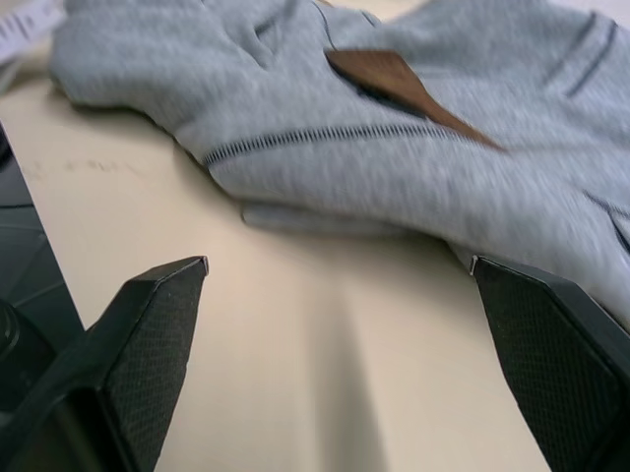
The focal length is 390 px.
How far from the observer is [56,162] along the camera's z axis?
0.20 m

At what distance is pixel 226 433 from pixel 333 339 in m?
0.05

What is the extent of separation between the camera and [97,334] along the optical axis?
62 millimetres

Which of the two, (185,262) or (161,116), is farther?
(161,116)

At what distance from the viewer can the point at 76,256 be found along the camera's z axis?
0.537 ft

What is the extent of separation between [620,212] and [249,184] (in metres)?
0.16

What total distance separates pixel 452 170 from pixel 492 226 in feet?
0.09

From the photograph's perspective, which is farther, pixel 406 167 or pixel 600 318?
pixel 406 167

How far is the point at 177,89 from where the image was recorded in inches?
7.64

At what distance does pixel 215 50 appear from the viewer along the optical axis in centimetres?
20.5

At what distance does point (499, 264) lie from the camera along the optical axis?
3.57 inches

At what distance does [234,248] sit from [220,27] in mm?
147

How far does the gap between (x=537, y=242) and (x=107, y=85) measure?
0.688ft

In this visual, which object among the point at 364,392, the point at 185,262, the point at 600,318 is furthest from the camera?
the point at 364,392

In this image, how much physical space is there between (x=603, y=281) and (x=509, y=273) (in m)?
0.08

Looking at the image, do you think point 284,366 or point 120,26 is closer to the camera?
point 284,366

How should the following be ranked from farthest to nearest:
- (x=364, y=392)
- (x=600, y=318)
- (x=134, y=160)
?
(x=134, y=160)
(x=364, y=392)
(x=600, y=318)

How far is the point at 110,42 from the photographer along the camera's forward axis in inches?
7.79

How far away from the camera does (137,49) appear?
19.6cm

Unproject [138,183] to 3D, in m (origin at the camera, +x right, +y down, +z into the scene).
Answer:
(-0.084, -0.026, 0.189)

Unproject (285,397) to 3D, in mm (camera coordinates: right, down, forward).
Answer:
(-8, 56, 133)

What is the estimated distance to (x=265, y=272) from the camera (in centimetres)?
16.5

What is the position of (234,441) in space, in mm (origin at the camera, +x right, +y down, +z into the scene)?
(-24, 66, 123)
